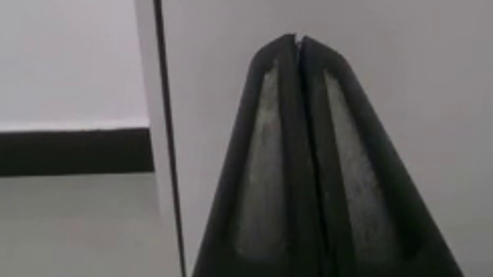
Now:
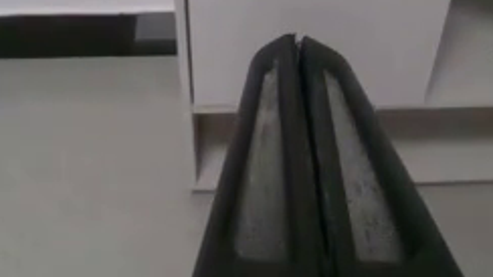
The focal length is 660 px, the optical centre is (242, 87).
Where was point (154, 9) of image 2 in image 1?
[133, 124]
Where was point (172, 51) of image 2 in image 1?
[161, 172]
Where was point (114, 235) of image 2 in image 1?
out of view
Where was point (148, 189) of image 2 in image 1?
out of view
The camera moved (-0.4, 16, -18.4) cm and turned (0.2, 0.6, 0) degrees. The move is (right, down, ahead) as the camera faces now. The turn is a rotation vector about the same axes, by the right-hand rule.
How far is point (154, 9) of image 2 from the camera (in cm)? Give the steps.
Same point in image 1: (133, 124)
Lens distortion: small
With the camera's turn undone = (133, 124) rotated by (-0.2, -0.6, 0) degrees = (126, 126)
Disparity in y = 126 − 9 = 117 px
Pixels from centre = 126 − 87 = 39 px
Depth = (focal length × move down − pixels from centre × move ahead) ÷ disparity = (660 × 16 − 39 × (-18.4)) ÷ 117 = (10560 − (-717.6)) ÷ 117 = 11277.6 ÷ 117 = 96.4 cm
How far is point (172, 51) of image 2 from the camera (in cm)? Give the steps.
Same point in image 1: (161, 172)
Lens distortion: small
With the camera's turn undone = (161, 172) rotated by (-0.2, -0.6, 0) degrees = (154, 174)
Disparity in y = 174 − 51 = 123 px
Pixels from centre = 174 − 87 = 87 px
Depth = (focal length × move down − pixels from centre × move ahead) ÷ disparity = (660 × 16 − 87 × (-18.4)) ÷ 123 = (10560 − (-1600.8)) ÷ 123 = 12160.8 ÷ 123 = 98.9 cm
